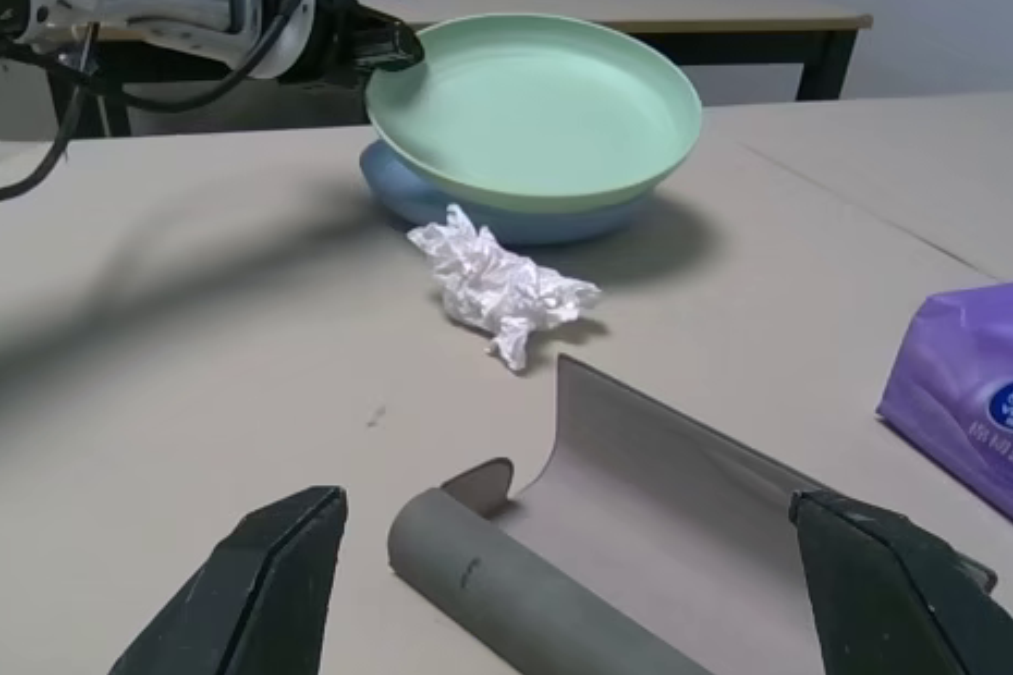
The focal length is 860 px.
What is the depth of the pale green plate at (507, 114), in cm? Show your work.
Real size ≈ 18.8 cm
Endpoints: (371, 114), (700, 114)
Size in the image = 700 - 371 = 329 px
Distance = focal length · real size / size in the image = 860 · 18.8 / 329 = 49.1 cm
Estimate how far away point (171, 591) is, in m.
0.266
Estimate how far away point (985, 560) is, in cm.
30.8
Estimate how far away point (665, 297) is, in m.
0.467
